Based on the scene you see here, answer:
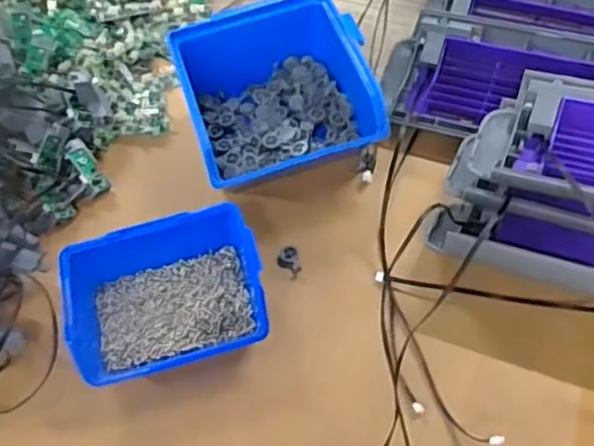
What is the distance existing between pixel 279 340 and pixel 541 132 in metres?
0.190

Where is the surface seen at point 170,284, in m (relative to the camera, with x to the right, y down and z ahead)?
(-0.076, 0.037, 0.398)

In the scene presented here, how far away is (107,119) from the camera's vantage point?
484 millimetres

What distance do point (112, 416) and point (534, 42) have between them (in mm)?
356

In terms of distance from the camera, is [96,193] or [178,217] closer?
[178,217]

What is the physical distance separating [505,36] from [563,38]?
0.037m

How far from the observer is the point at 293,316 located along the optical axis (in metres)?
0.396

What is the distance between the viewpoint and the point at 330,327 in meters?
0.387

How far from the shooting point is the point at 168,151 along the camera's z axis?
1.601ft

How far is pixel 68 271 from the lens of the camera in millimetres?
380

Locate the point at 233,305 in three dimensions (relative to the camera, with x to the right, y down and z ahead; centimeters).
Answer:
(-3.7, 4.9, 38.8)

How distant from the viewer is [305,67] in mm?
501

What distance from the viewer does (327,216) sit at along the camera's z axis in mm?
440

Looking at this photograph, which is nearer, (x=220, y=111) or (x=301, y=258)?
(x=301, y=258)

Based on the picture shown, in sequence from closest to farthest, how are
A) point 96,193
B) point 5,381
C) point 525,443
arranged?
point 525,443 < point 5,381 < point 96,193

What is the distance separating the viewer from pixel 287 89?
49.1 cm

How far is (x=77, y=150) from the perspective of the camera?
46.8cm

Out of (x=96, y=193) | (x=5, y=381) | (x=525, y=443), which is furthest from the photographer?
(x=96, y=193)

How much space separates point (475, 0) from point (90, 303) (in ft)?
1.125

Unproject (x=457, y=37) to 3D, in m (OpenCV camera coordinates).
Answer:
(0.109, -0.125, 0.465)

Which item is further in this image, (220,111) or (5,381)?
(220,111)

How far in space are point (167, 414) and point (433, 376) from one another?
14.8cm

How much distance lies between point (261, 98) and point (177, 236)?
5.68 inches
